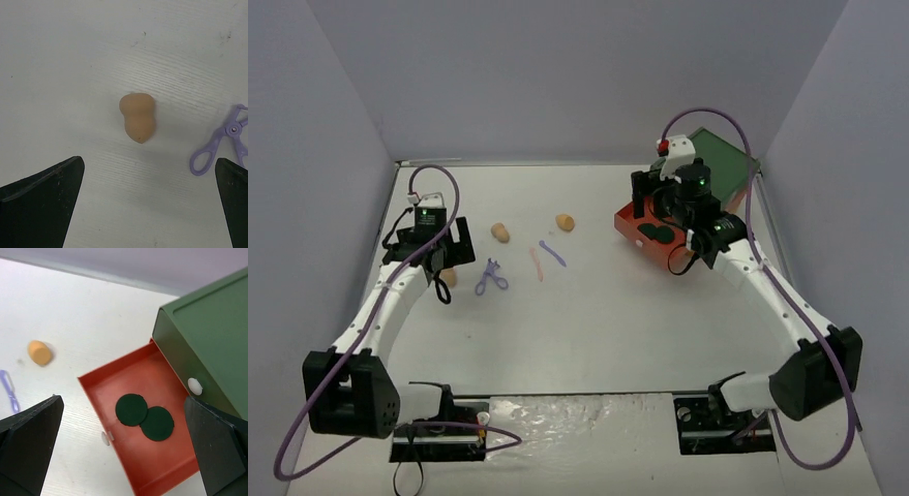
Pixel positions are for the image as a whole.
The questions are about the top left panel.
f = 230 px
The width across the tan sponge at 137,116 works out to 34 millimeters.
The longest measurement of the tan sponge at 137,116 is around 54 millimeters.
